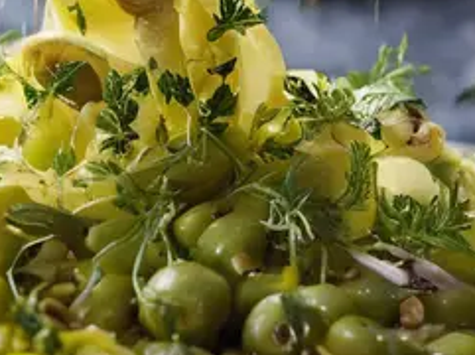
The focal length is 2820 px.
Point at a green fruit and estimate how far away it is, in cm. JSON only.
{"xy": [186, 304], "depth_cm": 66.8}
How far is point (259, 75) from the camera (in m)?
0.75
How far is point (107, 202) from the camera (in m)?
0.72
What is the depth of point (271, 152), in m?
0.73
